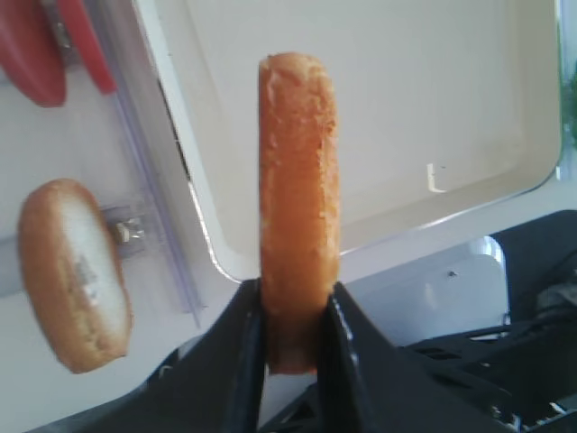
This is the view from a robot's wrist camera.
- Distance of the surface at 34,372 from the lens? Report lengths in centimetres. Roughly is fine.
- about 28 cm
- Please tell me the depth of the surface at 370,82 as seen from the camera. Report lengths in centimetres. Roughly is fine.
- about 29 cm
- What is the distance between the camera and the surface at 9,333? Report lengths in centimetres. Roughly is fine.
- about 27 cm
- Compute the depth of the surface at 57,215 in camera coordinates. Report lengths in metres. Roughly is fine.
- about 0.19 m
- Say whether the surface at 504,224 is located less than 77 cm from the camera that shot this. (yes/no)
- yes
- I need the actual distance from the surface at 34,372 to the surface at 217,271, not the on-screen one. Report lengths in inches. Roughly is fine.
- about 5 in
